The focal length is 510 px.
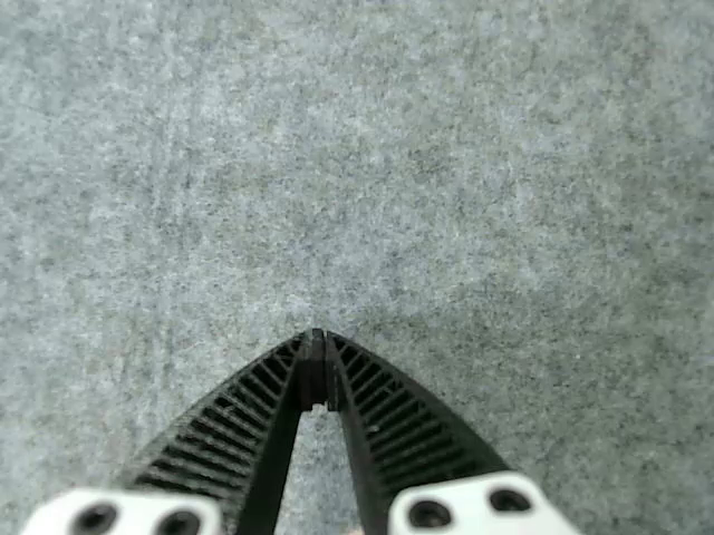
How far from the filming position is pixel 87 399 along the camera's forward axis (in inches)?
4.89

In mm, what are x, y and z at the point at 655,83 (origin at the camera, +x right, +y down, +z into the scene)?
(65, -37, 106)

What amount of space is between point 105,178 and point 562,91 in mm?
109

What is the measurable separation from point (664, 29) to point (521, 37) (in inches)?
1.15

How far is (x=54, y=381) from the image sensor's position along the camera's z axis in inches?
4.95

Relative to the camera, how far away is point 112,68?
12.8 cm

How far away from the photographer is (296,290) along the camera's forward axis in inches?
4.57

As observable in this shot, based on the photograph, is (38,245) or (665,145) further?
(38,245)

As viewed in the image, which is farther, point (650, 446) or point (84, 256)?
point (84, 256)

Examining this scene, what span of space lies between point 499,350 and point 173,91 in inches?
3.83

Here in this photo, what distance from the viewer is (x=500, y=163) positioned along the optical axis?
0.362 ft

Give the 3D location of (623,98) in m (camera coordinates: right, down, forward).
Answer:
(0.059, -0.034, 0.107)

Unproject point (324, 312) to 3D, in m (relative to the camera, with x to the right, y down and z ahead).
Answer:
(-0.004, 0.012, 0.115)

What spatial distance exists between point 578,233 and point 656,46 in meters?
0.043

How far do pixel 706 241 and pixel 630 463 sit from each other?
4.7 centimetres

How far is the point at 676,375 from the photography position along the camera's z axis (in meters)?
0.101

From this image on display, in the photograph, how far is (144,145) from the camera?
125mm

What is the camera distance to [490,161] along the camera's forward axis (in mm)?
111

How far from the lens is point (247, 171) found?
0.120m

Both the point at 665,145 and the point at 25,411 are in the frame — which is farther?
the point at 25,411

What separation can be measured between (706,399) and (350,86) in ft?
0.324
